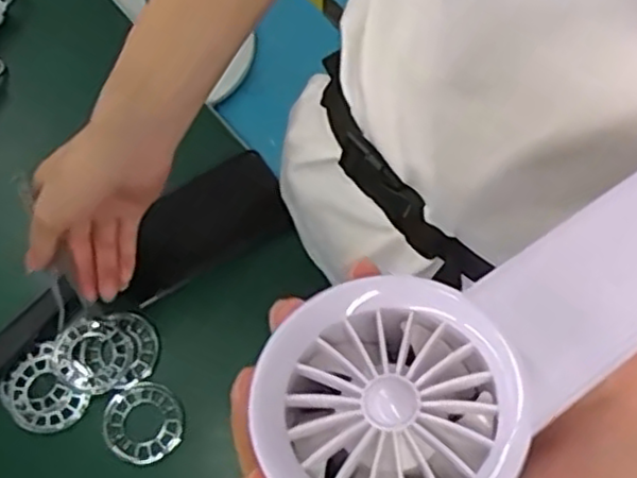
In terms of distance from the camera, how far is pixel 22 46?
0.692 metres

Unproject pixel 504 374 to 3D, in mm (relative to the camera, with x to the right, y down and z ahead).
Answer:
(43, 31, 165)

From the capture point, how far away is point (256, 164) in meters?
0.638

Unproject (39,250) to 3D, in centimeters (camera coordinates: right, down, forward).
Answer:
(-19.0, 0.8, 51.2)

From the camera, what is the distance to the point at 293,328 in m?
0.175

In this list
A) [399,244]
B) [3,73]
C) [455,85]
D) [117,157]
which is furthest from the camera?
[3,73]

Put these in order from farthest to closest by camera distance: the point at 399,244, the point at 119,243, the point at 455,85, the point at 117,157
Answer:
1. the point at 119,243
2. the point at 117,157
3. the point at 399,244
4. the point at 455,85

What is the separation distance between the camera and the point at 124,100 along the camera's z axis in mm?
445

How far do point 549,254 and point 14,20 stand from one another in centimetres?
64.1

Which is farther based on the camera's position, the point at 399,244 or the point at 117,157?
the point at 117,157

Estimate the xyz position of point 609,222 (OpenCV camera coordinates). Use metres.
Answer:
(0.084, -0.005, 0.205)

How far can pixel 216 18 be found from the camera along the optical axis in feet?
1.392

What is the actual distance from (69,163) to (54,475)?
0.248 meters

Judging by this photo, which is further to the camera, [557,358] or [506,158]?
[506,158]

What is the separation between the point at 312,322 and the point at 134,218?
1.297ft

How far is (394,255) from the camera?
0.402 meters

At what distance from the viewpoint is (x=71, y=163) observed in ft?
1.556

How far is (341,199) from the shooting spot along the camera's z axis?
41.6 cm

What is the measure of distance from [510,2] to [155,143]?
0.931 feet

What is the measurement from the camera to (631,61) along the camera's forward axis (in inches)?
9.01

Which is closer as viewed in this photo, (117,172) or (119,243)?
(117,172)

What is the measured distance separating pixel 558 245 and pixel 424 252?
7.25 inches
